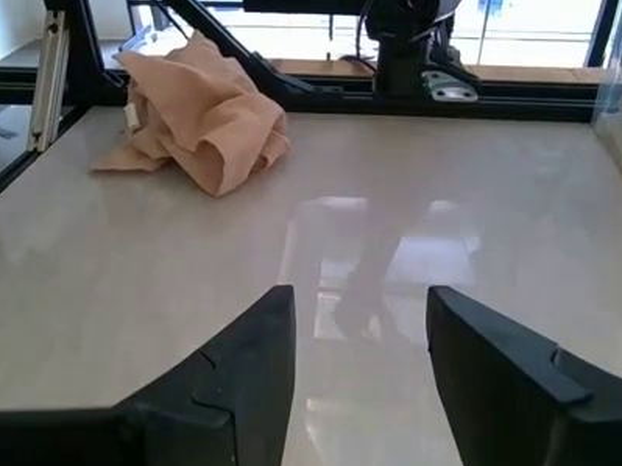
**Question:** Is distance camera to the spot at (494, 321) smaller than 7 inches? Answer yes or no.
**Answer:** yes

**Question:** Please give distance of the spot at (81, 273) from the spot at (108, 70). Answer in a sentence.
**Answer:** The estimated distance from the spot at (108, 70) to the spot at (81, 273) is 11.6 inches.

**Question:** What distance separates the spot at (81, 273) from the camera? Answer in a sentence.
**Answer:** The spot at (81, 273) appears at a camera distance of 13.9 inches.

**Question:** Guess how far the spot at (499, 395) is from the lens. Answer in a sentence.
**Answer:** The spot at (499, 395) appears at a camera distance of 2.9 inches.

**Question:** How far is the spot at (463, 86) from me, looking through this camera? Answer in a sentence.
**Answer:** The camera sees the spot at (463, 86) at a depth of 22.0 inches.

